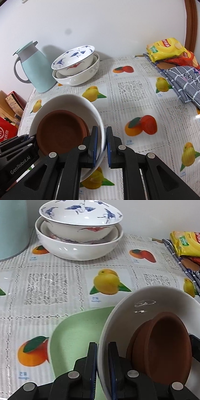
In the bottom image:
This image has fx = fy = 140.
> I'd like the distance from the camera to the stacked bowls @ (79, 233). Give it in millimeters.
About 238 mm.
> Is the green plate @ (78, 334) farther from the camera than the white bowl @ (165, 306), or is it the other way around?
The green plate.
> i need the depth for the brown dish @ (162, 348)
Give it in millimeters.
About 122 mm.
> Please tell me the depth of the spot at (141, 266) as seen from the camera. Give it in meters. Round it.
About 0.34 m.
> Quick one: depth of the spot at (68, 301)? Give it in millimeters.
About 241 mm.
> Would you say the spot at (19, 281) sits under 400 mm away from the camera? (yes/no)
Yes.
